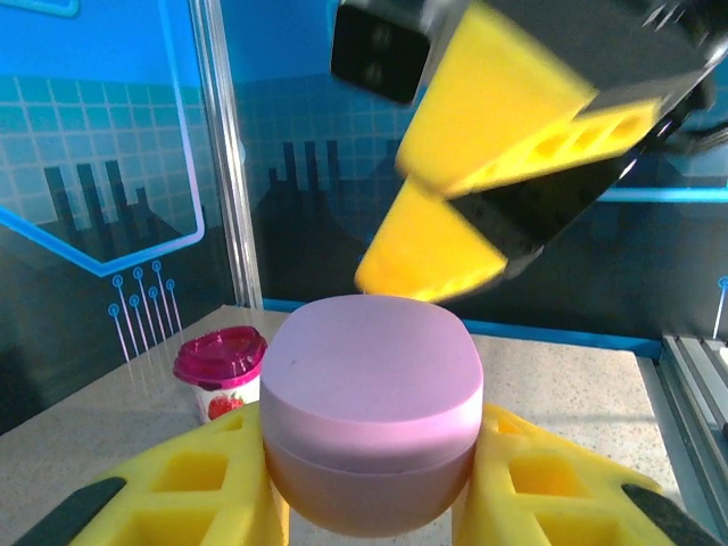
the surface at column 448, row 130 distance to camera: 9.8 centimetres.
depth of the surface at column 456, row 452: 6.8 centimetres.
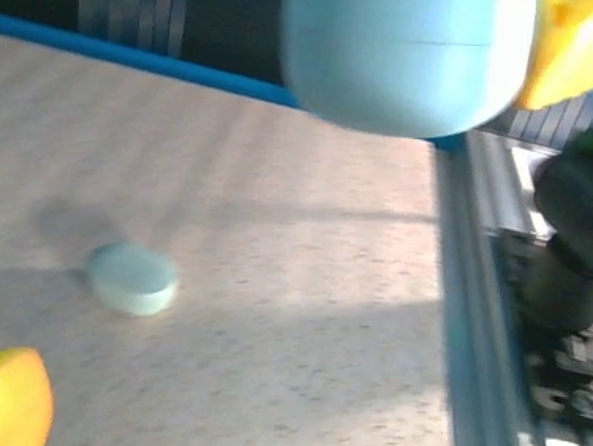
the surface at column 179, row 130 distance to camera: 60.4 centimetres.
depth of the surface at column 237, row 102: 67.2 centimetres.
